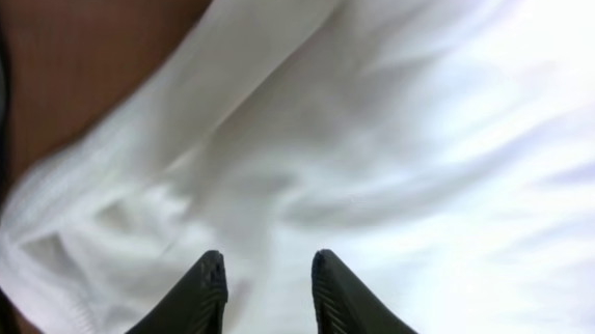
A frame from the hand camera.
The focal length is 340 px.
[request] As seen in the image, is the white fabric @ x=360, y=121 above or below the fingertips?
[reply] above
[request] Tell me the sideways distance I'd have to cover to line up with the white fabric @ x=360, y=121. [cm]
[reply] 4.0 cm right
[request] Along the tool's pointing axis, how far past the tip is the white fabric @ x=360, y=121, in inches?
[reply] around 2.5 in
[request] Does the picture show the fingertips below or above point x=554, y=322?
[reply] above
